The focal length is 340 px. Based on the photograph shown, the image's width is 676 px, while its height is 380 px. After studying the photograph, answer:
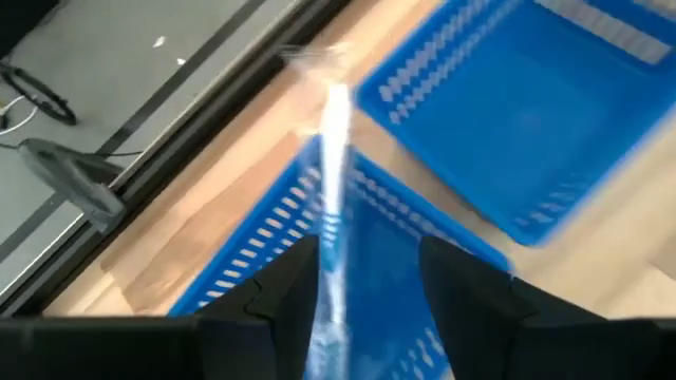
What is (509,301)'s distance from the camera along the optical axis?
0.063m

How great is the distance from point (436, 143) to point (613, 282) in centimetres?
11.8

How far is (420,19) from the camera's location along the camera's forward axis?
9.40 inches

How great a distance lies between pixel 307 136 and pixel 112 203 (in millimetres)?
141

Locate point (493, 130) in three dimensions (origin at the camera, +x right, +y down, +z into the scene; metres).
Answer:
(0.093, -0.038, 0.206)

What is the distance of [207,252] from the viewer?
23.2 cm

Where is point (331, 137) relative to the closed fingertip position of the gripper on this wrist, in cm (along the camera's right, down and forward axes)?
(-1.5, -4.7, 6.2)

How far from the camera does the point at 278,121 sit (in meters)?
0.245

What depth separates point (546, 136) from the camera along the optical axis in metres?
0.198

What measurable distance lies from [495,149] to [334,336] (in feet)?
0.464

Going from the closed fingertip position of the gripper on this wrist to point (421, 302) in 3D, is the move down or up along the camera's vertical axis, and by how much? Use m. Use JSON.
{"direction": "down", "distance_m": 0.042}

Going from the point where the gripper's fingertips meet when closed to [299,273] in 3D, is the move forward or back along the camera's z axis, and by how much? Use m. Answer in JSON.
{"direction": "back", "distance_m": 0.031}

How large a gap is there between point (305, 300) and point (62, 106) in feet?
6.054

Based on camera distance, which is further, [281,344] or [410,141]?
[410,141]

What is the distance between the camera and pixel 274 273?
0.078 meters

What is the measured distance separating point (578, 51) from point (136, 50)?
1.682 m

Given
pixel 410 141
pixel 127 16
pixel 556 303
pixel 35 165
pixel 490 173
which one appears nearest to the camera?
pixel 556 303

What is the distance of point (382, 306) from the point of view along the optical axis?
0.196m

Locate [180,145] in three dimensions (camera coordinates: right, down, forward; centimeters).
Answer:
(-11.3, -3.4, 24.0)

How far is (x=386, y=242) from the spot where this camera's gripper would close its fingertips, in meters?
0.096

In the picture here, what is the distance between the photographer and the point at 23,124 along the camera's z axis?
4.892ft

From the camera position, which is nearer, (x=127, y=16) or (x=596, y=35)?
(x=596, y=35)

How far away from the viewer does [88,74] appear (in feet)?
4.832

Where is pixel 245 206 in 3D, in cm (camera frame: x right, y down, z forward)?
(-6.5, 0.9, 23.4)

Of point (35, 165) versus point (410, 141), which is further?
point (35, 165)

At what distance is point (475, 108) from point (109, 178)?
263mm

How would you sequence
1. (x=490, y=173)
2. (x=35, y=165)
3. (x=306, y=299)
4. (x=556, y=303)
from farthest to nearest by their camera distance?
1. (x=35, y=165)
2. (x=490, y=173)
3. (x=306, y=299)
4. (x=556, y=303)
